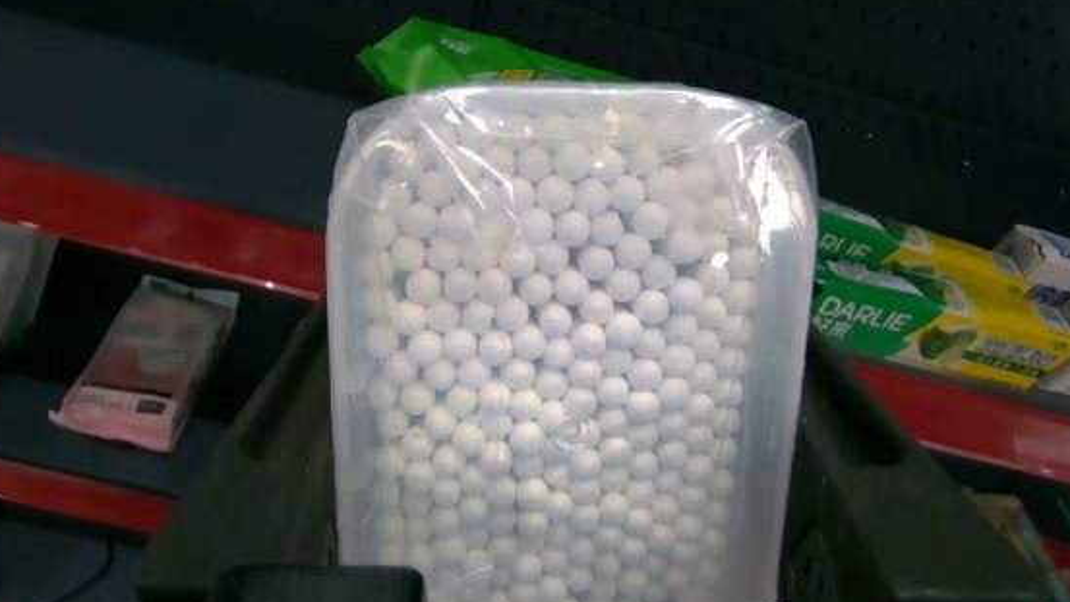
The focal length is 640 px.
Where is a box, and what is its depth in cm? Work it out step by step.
Position in the image: (916, 320)
Endpoints: (936, 367), (953, 282)
Size in pixels = √((953 - 936)² + (367 - 282)²) = 87 px
True size ≈ 5.3 cm
Distance from the camera = focal length · true size / size in pixels = 640 · 5.3 / 87 = 39.0 cm
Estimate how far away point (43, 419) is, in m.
0.672
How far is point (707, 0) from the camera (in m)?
0.547
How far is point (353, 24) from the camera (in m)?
0.584
